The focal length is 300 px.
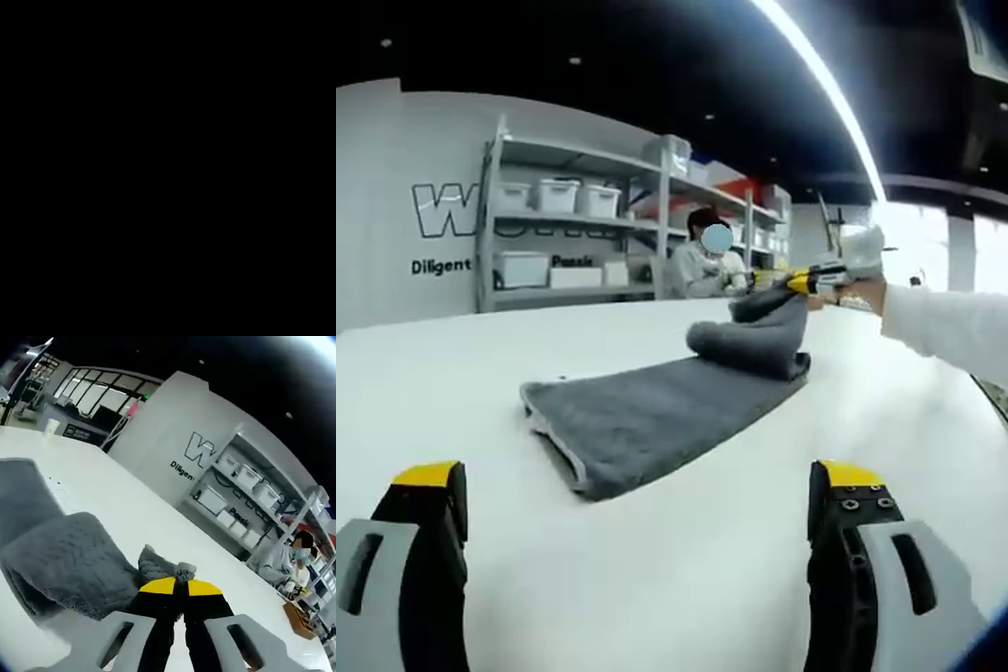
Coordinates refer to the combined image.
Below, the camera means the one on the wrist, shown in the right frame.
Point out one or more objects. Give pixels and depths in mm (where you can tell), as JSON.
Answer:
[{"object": "white table", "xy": [435, 392], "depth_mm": 264}, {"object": "shelf rack", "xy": [572, 224]}, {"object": "seated person", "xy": [703, 259], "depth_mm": 1853}, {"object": "grey towel", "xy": [653, 412], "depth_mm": 265}]

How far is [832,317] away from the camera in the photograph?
3.973 feet

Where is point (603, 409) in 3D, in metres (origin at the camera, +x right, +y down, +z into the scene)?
(-0.059, 0.066, 0.254)

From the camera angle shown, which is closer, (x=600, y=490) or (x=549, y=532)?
(x=549, y=532)

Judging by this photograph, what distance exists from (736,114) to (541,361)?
361.1 cm

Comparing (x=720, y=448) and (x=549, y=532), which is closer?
(x=549, y=532)

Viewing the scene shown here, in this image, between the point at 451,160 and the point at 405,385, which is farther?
the point at 451,160

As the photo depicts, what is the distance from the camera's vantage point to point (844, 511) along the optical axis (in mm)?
72

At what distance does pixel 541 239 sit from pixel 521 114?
1310 mm

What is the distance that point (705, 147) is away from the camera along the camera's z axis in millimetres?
3562

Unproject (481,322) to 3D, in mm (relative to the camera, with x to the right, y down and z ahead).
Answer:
(-494, -35, 658)

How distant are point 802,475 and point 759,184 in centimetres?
564.9

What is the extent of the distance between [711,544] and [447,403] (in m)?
0.295

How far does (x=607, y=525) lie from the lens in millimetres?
146

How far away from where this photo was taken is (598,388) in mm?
296

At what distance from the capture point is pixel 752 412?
0.962ft

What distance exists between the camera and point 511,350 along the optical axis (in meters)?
0.456

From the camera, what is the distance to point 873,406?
12.47 inches
